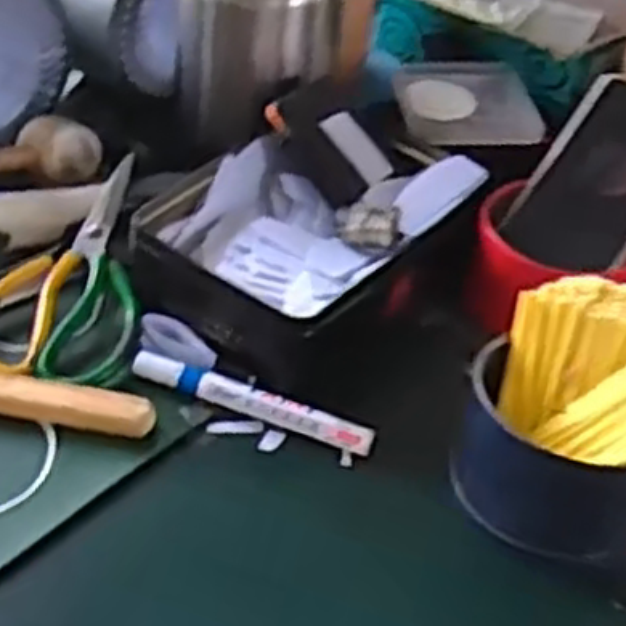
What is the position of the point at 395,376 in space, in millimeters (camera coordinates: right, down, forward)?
(47, 36, 650)

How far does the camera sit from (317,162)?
0.739 meters

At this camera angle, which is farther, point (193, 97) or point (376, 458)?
point (193, 97)

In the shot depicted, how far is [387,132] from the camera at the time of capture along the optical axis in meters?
0.839

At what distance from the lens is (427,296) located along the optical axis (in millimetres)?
737

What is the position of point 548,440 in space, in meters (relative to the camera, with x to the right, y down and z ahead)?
(0.116, 0.063, 0.575)

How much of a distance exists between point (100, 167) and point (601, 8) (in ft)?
1.428

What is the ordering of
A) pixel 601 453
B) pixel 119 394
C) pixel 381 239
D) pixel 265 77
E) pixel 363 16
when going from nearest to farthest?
1. pixel 601 453
2. pixel 119 394
3. pixel 381 239
4. pixel 265 77
5. pixel 363 16

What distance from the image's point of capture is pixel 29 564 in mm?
545

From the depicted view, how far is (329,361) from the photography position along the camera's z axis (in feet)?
2.100

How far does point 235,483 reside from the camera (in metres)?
0.606

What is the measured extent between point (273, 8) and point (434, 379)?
0.292 m

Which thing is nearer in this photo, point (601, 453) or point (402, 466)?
point (601, 453)

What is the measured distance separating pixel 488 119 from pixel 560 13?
12.6 cm

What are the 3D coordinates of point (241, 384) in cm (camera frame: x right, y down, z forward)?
(-4.2, 4.1, 63.2)

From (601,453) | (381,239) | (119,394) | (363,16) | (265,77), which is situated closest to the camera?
(601,453)

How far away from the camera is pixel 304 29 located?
2.558 ft

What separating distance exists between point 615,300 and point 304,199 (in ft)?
0.744

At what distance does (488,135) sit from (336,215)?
0.661 feet

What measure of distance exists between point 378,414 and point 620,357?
13.3 centimetres

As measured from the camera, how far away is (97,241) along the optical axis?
69.4 centimetres

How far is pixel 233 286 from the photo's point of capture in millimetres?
647

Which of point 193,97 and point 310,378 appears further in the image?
point 193,97
